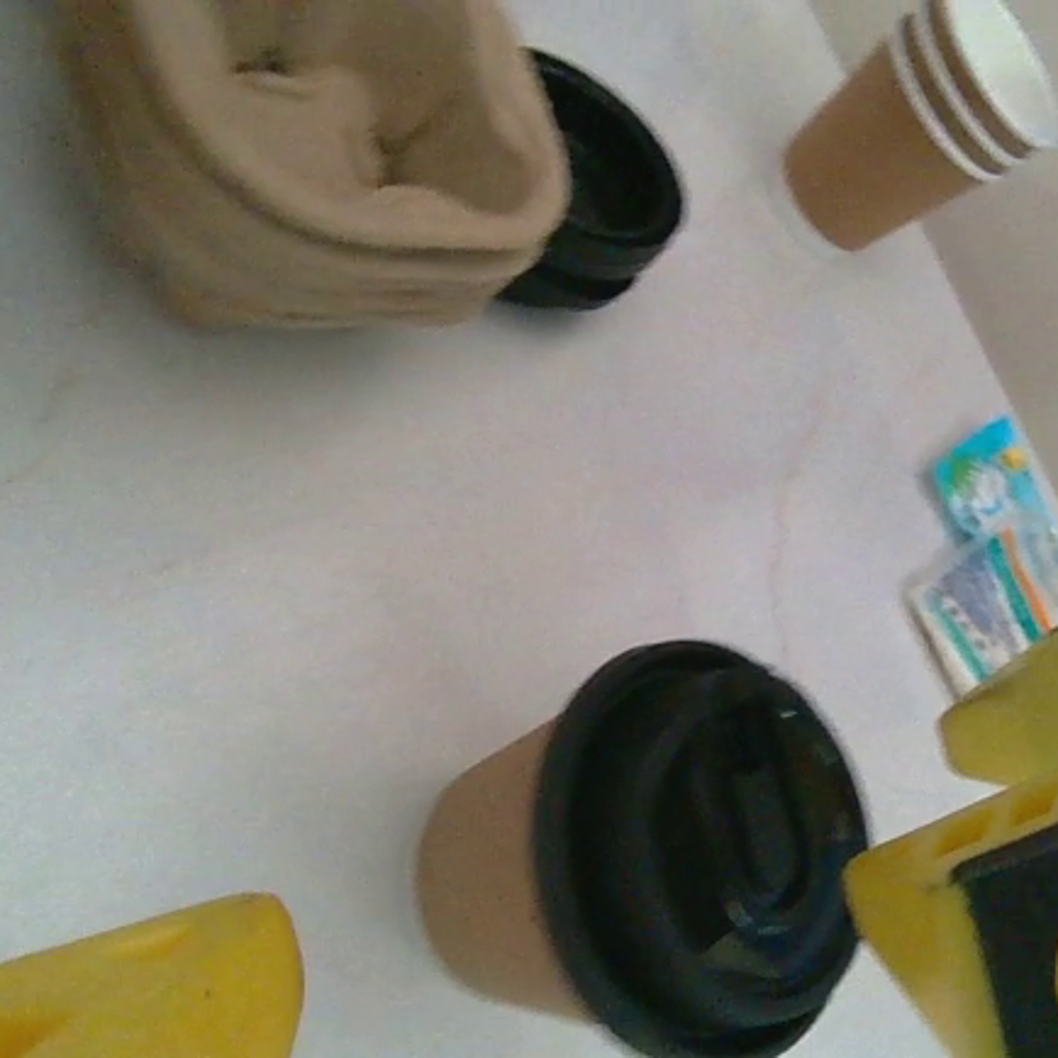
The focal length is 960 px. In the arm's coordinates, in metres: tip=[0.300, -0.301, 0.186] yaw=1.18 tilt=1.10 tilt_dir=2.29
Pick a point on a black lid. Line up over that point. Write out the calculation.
Black lid: pixel (700, 827)
Where the gripper would land: (173, 1012)
Error right in the image ≈ 0.062 m
Error up in the image ≈ 0.032 m
Image right, in the arm's axes = (cos(yaw), sin(yaw)) = (cos(1.18), sin(1.18)) = (0.381, 0.925)
Image up, in the arm's axes = (-sin(yaw), cos(yaw)) = (-0.925, 0.381)
Move = error right * image right + error up * image up = 0.062 * (0.381, 0.925) + 0.032 * (-0.925, 0.381) = (-0.006, 0.070) m
New position = tip + move = (0.300, -0.301) + (-0.006, 0.070) = (0.294, -0.231) m
Distance to move = sqrt((-0.006)^2 + 0.070^2) = 0.070 m
Lined up before the move (within 0.02 m)? 0.070 >= 0.02, so no
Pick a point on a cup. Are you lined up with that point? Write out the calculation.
Cup: pixel (949, 103)
Where the gripper would land: (173, 1012)
Error right in the image ≈ 0.206 m
Error up in the image ≈ 0.361 m
Image right, in the arm's axes = (cos(yaw), sin(yaw)) = (cos(1.18), sin(1.18)) = (0.381, 0.925)
Image up, in the arm's axes = (-sin(yaw), cos(yaw)) = (-0.925, 0.381)
Move = error right * image right + error up * image up = 0.206 * (0.381, 0.925) + 0.361 * (-0.925, 0.381) = (-0.255, 0.328) m
New position = tip + move = (0.300, -0.301) + (-0.255, 0.328) = (0.045, 0.027) m
Distance to move = sqrt((-0.255)^2 + 0.328^2) = 0.415 m
Lined up (within 0.02 m)? 0.415 >= 0.02, so no
